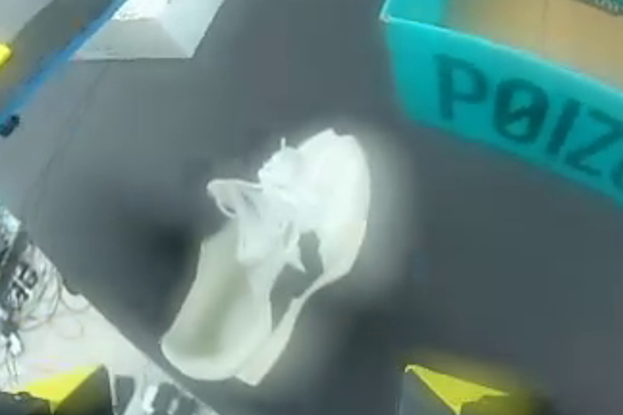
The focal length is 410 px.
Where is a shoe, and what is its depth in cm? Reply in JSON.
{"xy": [294, 230], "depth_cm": 36.4}
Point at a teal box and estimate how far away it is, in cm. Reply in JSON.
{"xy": [481, 89], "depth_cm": 31.2}
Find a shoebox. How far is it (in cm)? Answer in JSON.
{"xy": [164, 18], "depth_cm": 53.5}
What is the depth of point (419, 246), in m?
0.390
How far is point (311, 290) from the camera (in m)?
0.405
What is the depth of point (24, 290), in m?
1.728
